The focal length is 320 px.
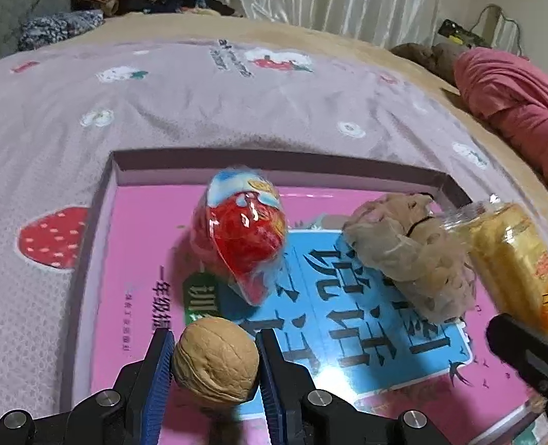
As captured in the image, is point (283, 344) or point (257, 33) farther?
point (257, 33)

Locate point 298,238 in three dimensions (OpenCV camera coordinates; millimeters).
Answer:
(16, 10, 210)

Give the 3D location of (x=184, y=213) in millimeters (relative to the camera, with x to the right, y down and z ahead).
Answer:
(-59, -6, 205)

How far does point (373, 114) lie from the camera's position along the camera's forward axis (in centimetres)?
40.4

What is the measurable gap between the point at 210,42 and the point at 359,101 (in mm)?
345

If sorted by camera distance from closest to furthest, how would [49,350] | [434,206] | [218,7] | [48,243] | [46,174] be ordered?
[49,350], [48,243], [46,174], [434,206], [218,7]

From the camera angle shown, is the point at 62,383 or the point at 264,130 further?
the point at 264,130

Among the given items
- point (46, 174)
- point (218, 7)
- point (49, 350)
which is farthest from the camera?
point (218, 7)

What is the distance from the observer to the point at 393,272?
0.18 meters

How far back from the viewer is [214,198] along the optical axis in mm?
151

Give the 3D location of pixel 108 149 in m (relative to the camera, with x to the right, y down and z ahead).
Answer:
(-0.136, -0.066, 0.237)

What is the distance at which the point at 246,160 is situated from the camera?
232 mm

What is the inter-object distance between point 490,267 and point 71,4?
1.63m

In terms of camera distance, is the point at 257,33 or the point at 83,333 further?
the point at 257,33

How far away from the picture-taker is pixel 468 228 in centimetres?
12.4

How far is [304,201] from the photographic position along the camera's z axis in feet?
0.79

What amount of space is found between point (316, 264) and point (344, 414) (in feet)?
0.43

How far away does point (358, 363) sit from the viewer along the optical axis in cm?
15.4

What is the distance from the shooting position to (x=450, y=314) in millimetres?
172

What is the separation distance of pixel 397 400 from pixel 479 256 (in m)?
0.09

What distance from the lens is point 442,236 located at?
176mm

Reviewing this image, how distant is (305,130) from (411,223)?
168 mm

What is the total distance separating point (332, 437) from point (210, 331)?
0.05 m
